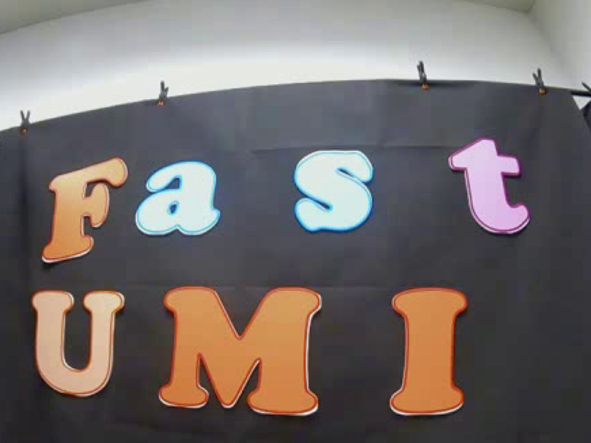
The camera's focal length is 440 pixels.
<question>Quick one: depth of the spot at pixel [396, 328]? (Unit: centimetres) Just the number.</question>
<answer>87.2</answer>
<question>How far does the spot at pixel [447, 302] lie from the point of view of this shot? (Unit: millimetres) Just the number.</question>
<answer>890</answer>
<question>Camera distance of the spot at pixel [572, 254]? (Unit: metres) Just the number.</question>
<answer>0.913</answer>
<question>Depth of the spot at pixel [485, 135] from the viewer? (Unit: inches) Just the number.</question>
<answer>43.5</answer>
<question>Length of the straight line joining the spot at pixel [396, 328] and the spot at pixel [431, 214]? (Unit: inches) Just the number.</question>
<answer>12.4</answer>
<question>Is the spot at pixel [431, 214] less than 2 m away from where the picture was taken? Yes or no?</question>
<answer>yes</answer>
